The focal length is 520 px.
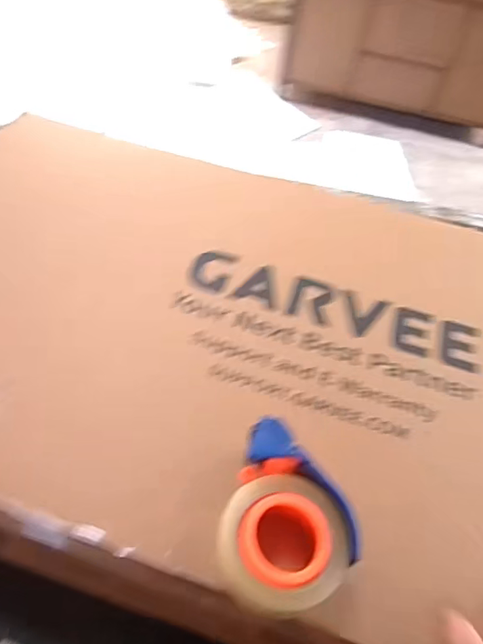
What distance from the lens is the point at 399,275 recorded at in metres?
1.066

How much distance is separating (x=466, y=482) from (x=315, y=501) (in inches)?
6.17

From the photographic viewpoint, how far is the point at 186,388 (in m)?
0.573

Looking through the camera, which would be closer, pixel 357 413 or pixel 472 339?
pixel 357 413

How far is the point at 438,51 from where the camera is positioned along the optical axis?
7.594 feet

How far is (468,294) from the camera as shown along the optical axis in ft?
3.203

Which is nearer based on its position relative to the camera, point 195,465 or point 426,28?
point 195,465

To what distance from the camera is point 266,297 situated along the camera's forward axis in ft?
2.170

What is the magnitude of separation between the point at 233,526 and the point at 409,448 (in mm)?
215

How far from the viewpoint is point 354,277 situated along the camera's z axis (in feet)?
3.665

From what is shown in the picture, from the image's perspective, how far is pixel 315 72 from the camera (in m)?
2.588

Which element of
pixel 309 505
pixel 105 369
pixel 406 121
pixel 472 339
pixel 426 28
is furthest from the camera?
pixel 406 121

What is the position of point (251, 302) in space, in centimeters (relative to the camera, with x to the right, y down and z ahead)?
(1.2, -2.3, 65.5)

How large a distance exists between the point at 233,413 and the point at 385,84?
2.384 m

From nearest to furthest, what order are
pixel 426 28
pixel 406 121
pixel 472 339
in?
pixel 472 339 → pixel 426 28 → pixel 406 121

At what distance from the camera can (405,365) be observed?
0.623 meters

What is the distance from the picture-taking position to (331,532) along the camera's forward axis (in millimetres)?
433

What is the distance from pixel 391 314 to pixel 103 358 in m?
0.363

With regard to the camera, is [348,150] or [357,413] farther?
[348,150]

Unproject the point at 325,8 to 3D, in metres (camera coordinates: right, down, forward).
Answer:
(0.380, -1.429, 2.409)

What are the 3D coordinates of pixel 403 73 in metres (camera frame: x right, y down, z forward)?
(0.744, -1.141, 2.431)

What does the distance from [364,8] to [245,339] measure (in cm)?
230.4

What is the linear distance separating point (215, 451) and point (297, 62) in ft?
8.235
